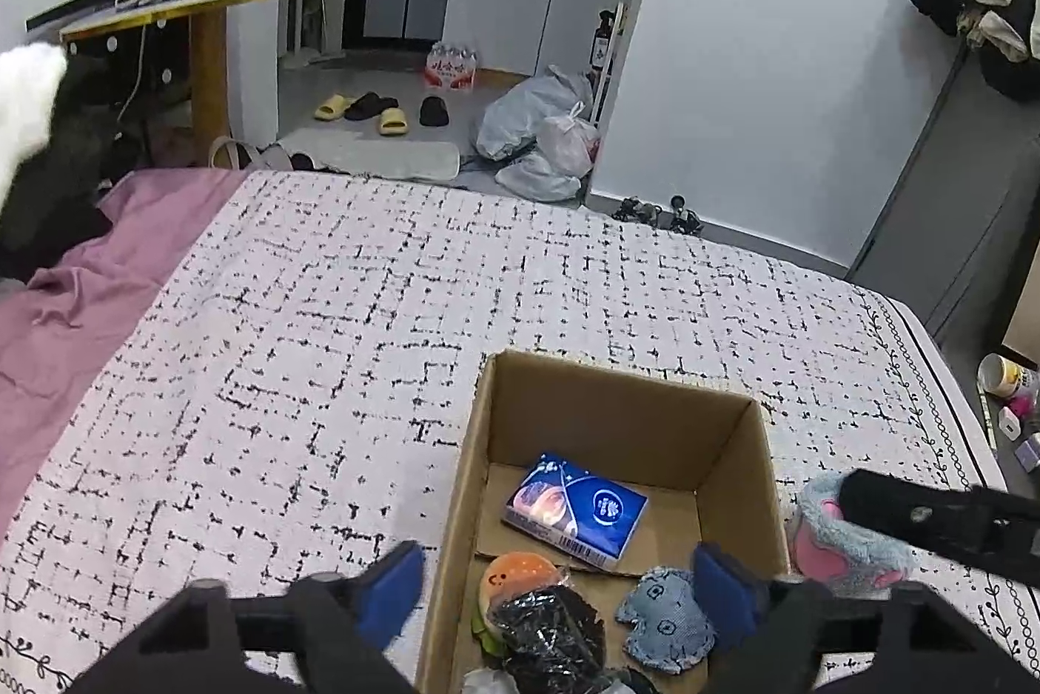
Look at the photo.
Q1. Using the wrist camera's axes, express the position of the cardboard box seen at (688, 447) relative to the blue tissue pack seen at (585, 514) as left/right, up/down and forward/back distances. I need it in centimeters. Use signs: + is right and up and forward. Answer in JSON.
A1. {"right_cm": 6.5, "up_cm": 3.7, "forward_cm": 2.3}

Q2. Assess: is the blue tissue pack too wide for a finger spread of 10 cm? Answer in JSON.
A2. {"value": false}

